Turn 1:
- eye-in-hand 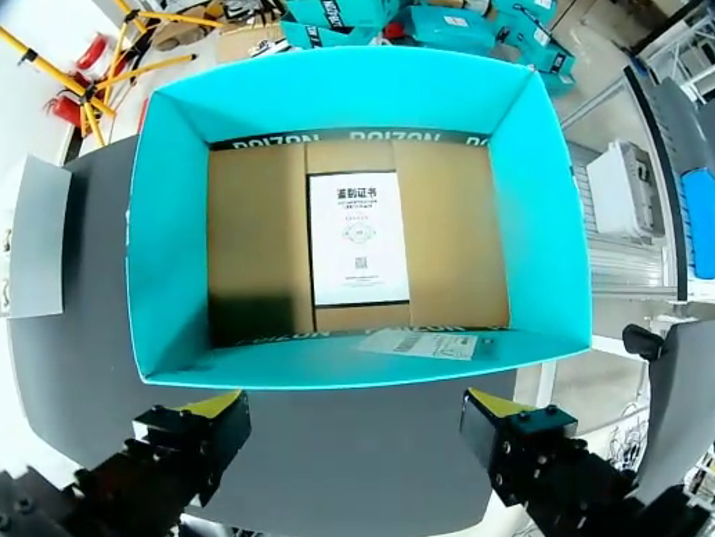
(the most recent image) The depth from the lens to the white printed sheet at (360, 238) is 34.8 centimetres.
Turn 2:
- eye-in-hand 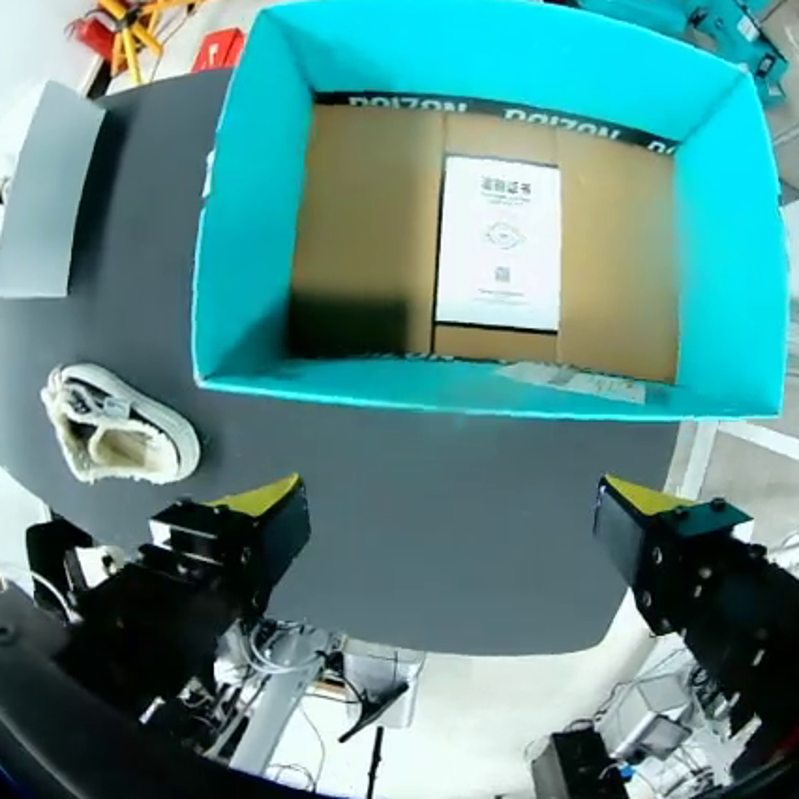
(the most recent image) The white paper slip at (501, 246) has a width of 11.4 centimetres.
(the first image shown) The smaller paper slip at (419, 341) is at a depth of 27.4 centimetres.
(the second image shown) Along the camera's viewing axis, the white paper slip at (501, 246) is 35.7 centimetres out.
